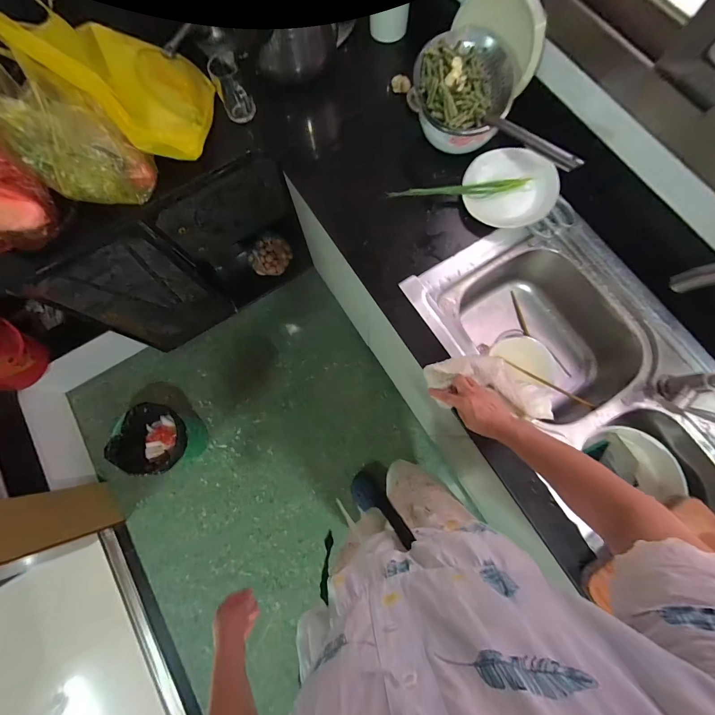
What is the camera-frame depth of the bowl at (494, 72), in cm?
72.4
